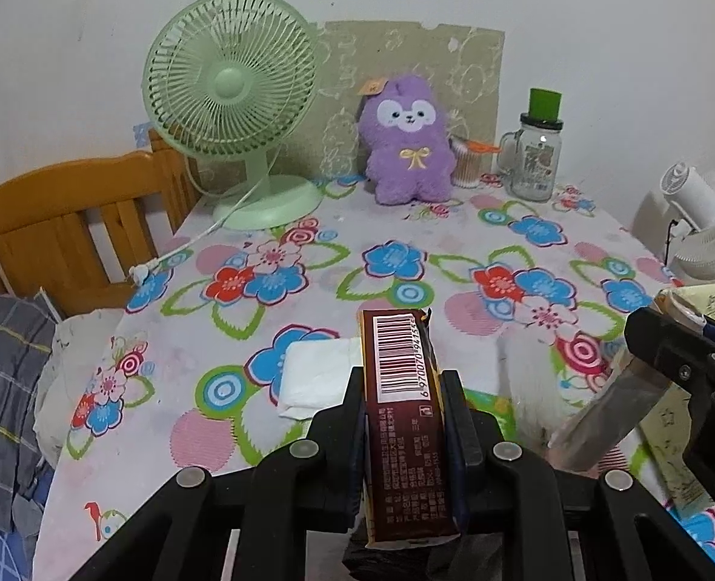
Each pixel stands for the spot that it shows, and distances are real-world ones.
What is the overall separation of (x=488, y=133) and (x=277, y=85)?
42.7cm

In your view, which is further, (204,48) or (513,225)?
(513,225)

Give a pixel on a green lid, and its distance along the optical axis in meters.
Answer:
(545,105), 0.473 meters

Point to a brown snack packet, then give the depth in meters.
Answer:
(396, 343), 0.112 meters

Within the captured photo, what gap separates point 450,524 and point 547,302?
336 millimetres

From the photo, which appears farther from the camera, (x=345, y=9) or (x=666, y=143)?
(x=666, y=143)

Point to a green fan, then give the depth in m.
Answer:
(232,100), 0.367 m

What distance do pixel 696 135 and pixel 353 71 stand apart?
87.5 cm

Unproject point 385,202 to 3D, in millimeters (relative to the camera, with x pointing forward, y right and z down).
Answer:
(552, 41, -132)

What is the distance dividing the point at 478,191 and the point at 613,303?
0.319 m

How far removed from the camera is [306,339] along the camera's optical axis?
1.111ft

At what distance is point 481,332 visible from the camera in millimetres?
331

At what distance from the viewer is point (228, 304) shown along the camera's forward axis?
384 millimetres

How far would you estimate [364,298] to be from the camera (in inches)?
14.97

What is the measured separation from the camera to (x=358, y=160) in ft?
2.150

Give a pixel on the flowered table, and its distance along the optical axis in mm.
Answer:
[385, 235], 482 mm

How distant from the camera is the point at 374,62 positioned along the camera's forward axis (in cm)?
54.8

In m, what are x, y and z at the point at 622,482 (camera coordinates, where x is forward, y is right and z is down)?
(0.057, 0.055, 0.042)

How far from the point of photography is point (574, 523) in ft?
0.191

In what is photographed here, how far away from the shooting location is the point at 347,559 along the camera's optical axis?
6.54 inches

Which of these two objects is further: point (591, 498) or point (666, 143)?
point (666, 143)
